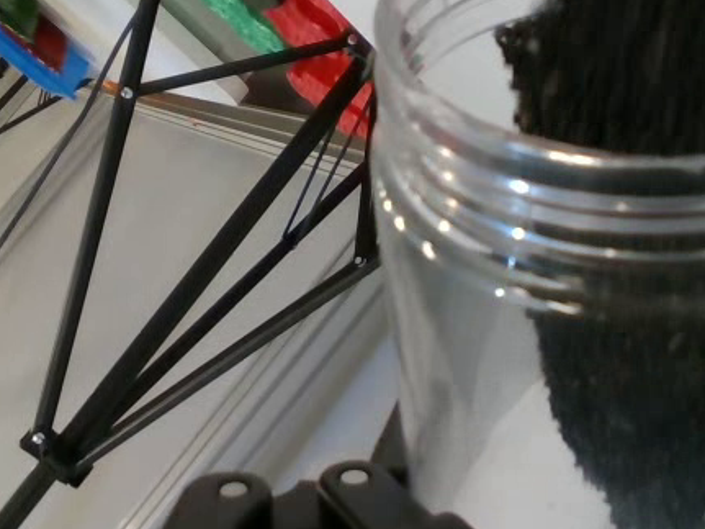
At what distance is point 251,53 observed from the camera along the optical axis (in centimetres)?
119.7

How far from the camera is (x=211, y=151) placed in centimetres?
190.7

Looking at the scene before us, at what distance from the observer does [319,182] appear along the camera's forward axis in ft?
4.290

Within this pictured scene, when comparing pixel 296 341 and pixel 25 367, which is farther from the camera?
pixel 25 367

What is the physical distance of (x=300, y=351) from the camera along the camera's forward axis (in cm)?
103.9

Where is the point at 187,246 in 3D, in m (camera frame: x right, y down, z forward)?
(-0.285, -0.031, 1.715)

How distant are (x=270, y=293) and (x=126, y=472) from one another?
0.278m

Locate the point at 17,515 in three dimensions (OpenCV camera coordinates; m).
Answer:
(-0.270, 0.202, 0.813)

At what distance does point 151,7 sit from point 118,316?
3.428 ft

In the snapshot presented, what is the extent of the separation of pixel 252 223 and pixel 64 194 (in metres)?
1.861

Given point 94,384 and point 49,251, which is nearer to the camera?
point 94,384

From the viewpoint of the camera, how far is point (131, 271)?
6.078ft

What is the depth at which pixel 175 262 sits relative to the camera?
5.625 feet

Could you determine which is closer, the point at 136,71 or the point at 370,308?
the point at 136,71

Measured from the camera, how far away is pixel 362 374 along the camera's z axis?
1034 millimetres

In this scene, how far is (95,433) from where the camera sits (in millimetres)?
815

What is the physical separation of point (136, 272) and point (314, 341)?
2.828ft

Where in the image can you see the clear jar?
[637,334]
